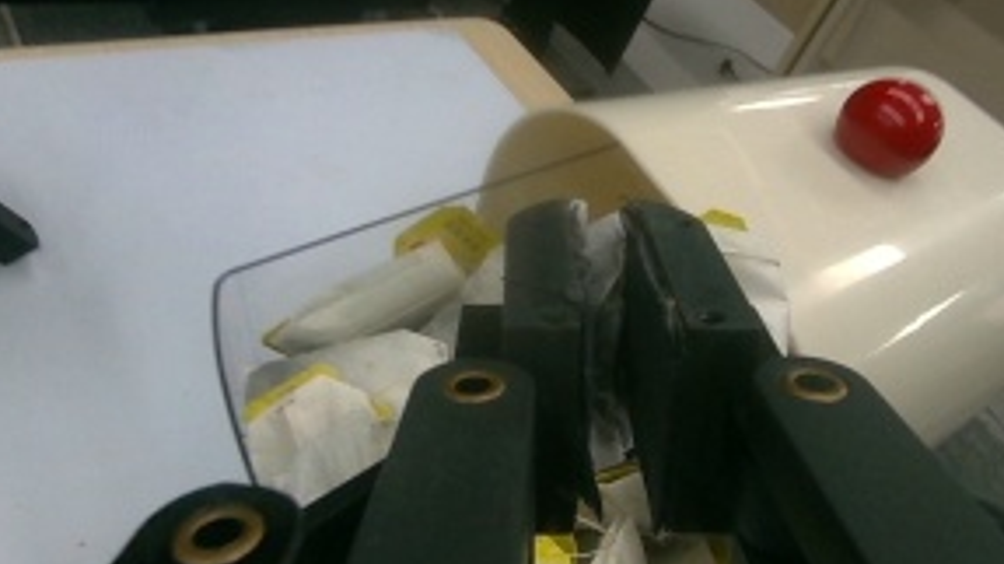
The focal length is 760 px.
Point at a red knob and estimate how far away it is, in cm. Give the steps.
Position in the image: (890, 120)
Edge pixels: (856, 159), (926, 90)
Size in pixels = √((926 − 856)² + (159 − 90)²) = 98 px
True size ≈ 2.7 cm
Distance from the camera = focal length × true size ÷ size in pixels = 760 × 2.7 ÷ 98 = 20.9 cm
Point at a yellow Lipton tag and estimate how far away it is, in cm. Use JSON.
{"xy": [453, 225], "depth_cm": 21.5}
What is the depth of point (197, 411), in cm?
32.1
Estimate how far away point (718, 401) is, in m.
0.08
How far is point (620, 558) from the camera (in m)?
0.15
